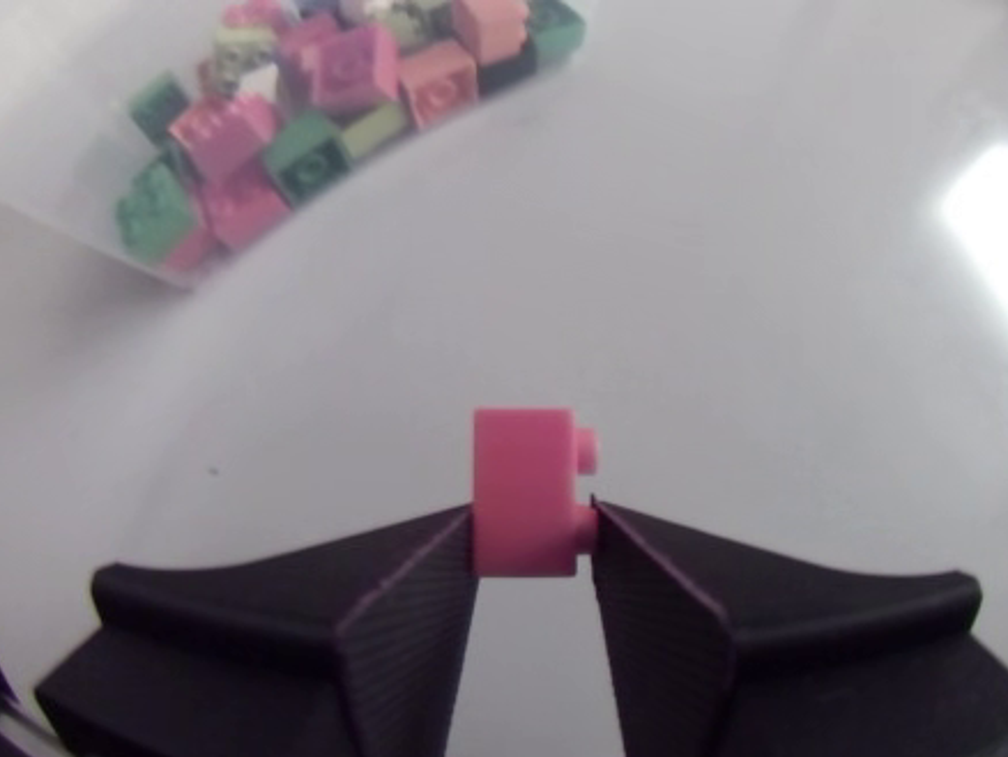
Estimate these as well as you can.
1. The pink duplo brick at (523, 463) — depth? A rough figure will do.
Roughly 9 centimetres.
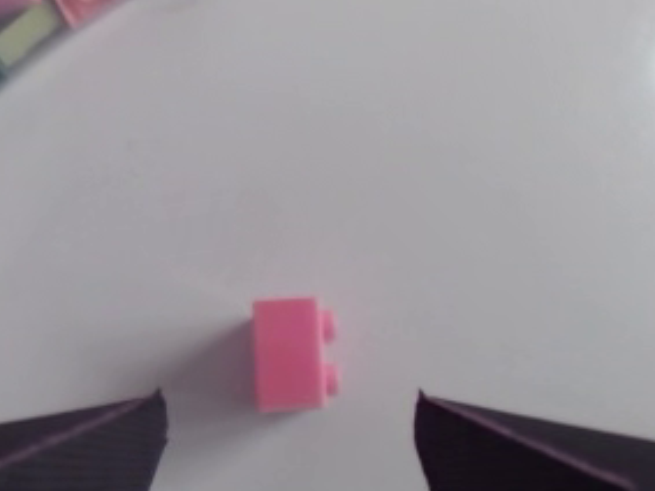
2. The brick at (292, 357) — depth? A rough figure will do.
Roughly 15 centimetres.
